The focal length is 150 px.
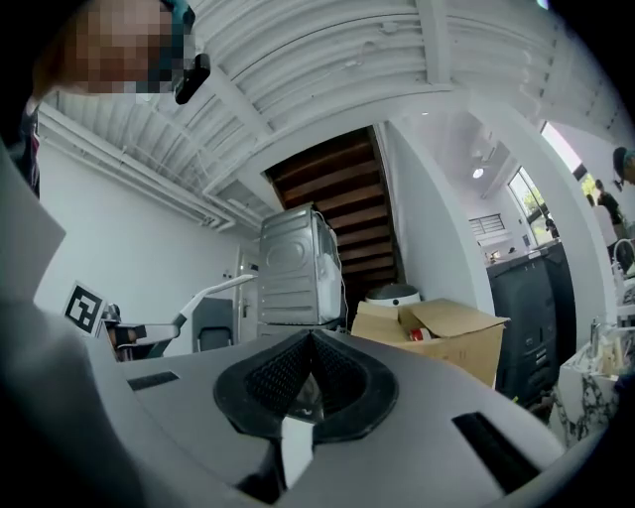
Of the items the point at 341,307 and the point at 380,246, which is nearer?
the point at 341,307

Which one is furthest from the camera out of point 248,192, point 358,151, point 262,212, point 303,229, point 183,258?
point 262,212

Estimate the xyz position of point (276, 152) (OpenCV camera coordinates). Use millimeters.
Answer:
(-396, -978, 1261)

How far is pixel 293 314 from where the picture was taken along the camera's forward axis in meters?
0.877

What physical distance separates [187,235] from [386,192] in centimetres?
266.6

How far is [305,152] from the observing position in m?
1.549

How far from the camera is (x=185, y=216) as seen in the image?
67.71 inches

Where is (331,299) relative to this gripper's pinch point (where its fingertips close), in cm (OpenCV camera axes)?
(9.9, 23.7, 81.9)

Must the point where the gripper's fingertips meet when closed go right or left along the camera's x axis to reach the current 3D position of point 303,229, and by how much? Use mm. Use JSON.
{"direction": "left", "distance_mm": 92}

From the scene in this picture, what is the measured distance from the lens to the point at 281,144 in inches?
46.95

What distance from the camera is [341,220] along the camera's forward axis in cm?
188.4

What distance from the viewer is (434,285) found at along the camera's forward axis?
3.380ft

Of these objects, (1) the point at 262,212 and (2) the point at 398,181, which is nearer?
(2) the point at 398,181

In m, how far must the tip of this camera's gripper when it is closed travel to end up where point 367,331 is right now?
0.660

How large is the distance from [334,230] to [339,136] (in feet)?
3.745

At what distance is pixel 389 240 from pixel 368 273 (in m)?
0.733

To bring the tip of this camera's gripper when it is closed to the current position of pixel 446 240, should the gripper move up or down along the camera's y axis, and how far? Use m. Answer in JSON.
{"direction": "up", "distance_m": 0.129}

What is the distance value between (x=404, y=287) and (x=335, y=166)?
143.5cm

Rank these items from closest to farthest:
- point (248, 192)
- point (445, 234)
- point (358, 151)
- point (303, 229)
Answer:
point (445, 234), point (303, 229), point (358, 151), point (248, 192)

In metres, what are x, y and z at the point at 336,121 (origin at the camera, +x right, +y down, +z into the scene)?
(0.165, -1.125, 1.028)

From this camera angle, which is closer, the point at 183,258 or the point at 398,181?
the point at 398,181

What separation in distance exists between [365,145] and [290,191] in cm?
101.4

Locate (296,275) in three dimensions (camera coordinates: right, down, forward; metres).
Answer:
(-0.136, 0.140, 0.946)

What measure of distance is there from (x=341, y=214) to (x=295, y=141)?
1030 mm

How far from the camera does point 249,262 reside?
270.7cm

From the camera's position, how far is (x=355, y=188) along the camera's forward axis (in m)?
1.661

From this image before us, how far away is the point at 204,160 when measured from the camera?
134.5cm
